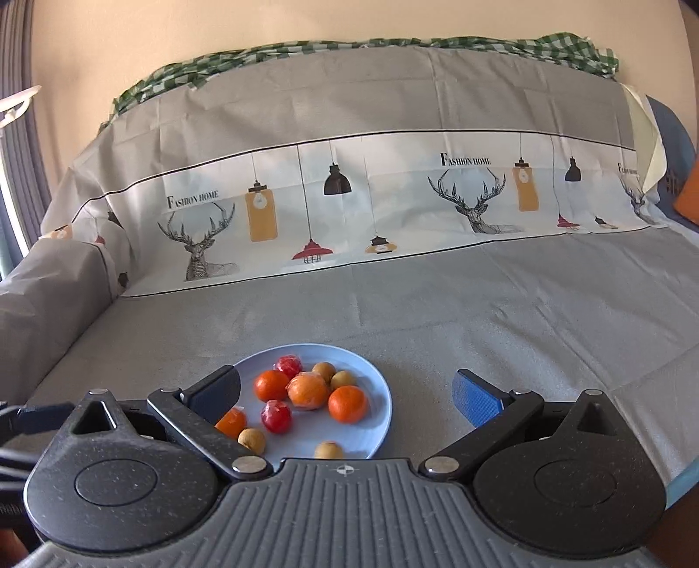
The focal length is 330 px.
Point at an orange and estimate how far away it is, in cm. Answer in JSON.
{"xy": [348, 405], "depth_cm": 29.1}
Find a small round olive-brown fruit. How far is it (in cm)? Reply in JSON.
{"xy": [326, 369], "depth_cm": 34.7}
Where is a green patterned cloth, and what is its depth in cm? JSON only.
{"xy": [166, 77], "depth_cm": 60.9}
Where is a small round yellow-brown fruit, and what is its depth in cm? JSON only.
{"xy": [251, 438], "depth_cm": 27.2}
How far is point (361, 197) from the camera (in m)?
0.67
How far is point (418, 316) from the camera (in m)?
0.44
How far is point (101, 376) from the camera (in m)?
0.38
